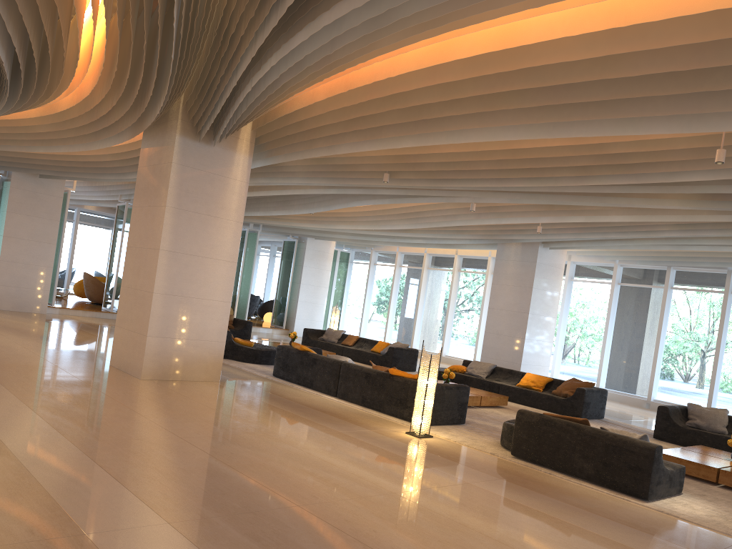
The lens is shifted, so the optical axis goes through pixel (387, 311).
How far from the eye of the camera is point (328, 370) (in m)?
10.1

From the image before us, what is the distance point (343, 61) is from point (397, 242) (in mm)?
13973

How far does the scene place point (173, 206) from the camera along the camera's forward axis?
358 inches

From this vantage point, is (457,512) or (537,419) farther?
(537,419)

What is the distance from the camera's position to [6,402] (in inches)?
257

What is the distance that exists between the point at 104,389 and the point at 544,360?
36.1 ft

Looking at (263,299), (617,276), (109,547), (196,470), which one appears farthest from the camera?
(263,299)

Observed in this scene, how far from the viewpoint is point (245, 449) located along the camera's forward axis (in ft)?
19.8

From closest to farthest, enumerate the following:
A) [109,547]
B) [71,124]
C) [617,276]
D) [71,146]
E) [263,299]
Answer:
[109,547] → [71,124] → [71,146] → [617,276] → [263,299]

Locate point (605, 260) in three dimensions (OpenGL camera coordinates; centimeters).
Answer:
(572, 133, -1664)

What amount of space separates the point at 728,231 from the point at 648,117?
17.4 ft

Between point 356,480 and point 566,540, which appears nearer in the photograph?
point 566,540

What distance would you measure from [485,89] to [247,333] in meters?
12.2

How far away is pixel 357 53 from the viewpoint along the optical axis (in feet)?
19.7

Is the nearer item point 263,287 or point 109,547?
point 109,547

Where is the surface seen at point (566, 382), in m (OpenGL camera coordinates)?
(3.51, -1.41, -12.45)

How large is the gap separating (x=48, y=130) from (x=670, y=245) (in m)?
12.0

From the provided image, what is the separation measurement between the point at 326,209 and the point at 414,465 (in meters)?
9.19

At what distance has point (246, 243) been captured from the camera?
68.9ft

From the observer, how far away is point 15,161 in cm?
1529

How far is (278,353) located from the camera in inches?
440

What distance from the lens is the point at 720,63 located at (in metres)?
4.85

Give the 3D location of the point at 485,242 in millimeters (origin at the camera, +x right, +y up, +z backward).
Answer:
(2488, 1753, -16248)
